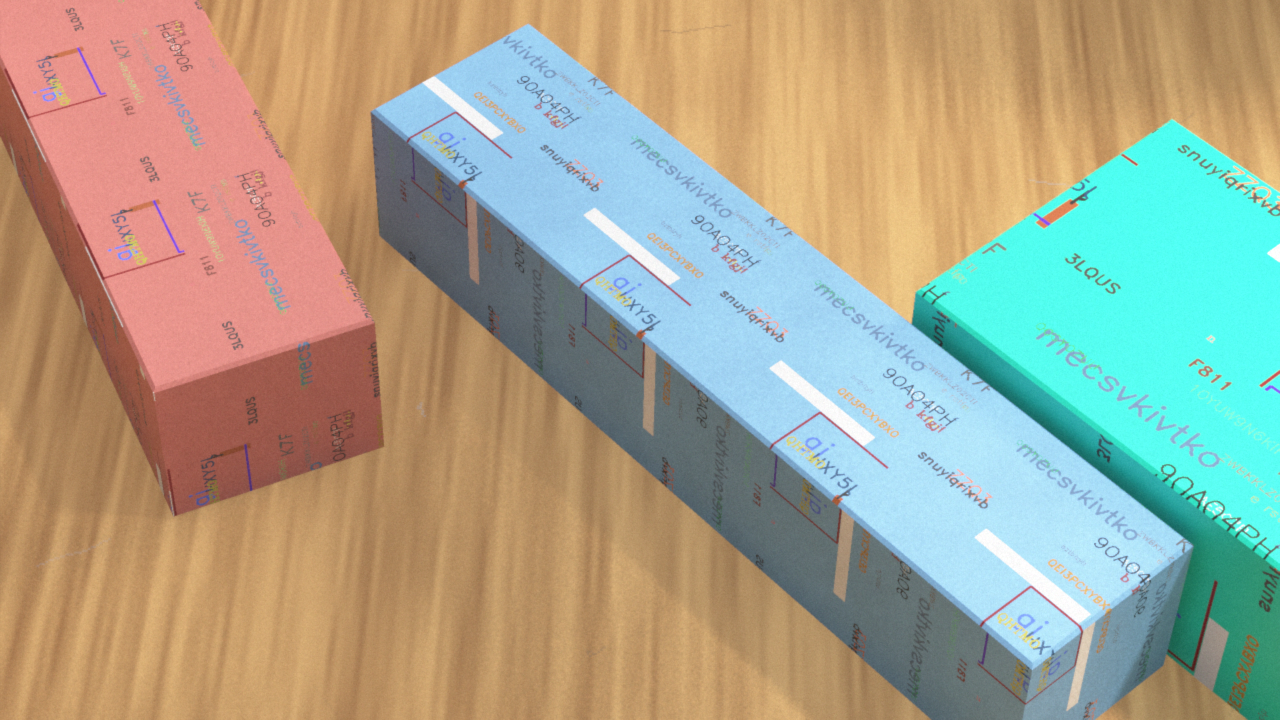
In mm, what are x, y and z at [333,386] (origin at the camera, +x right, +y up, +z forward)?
(-63, -5, 592)

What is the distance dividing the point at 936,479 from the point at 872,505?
0.047ft

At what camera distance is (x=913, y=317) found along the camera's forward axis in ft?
1.932

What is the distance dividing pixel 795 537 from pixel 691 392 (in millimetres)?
36

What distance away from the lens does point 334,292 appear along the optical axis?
58.9cm

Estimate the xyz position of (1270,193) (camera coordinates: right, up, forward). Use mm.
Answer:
(132, 35, 603)

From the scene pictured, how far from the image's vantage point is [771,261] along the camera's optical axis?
1.959 feet

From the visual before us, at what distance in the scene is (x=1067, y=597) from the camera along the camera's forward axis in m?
0.539

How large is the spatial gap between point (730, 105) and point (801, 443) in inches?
5.77

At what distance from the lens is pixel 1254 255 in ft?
1.939

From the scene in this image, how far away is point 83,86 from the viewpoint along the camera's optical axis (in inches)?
24.78

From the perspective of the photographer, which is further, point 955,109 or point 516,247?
point 955,109

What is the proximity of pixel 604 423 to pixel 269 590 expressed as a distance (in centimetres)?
8.0

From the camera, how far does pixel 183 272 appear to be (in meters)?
0.592

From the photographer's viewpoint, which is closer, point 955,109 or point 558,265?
point 558,265

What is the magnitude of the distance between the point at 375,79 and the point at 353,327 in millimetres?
125

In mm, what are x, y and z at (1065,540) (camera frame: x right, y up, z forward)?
(81, -34, 548)

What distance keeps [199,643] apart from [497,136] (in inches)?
5.02

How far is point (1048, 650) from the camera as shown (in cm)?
53.1

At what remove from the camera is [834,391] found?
57.3 cm

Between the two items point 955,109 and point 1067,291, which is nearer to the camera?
point 1067,291
